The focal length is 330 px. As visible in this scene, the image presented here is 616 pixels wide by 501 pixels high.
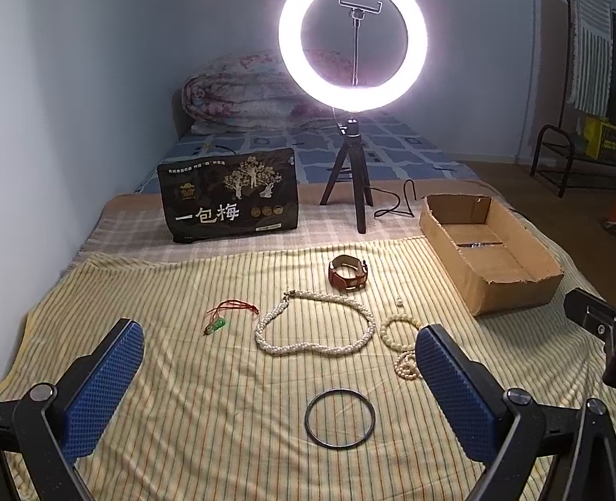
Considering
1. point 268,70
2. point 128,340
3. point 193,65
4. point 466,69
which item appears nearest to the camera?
point 128,340

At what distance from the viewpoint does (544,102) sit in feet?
5.757

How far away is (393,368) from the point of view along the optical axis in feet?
1.175

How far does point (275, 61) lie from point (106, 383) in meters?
1.294

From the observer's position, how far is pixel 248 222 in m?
0.576

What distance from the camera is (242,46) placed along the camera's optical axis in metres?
1.393

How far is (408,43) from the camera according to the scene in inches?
18.20

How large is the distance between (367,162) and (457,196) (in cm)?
41.6

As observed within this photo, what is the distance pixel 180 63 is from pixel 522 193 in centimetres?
194.3

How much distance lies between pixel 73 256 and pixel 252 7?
1457mm

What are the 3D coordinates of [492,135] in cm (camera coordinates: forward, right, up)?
(191.7, 129.8, 75.9)

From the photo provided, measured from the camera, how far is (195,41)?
132.8 cm

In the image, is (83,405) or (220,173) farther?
(220,173)

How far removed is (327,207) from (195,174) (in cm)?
28.6

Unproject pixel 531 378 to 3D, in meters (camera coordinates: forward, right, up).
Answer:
(0.323, 0.286, -0.164)

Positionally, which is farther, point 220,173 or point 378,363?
point 220,173

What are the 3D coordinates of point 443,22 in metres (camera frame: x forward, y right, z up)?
(1.481, 0.843, 1.313)

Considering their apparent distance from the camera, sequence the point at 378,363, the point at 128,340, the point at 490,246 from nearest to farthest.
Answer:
the point at 128,340 < the point at 378,363 < the point at 490,246

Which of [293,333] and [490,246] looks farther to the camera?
[490,246]

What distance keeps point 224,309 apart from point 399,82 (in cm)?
47.3

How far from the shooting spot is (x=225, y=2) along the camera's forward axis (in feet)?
4.101

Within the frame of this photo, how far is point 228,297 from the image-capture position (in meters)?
0.451

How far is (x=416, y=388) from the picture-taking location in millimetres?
334
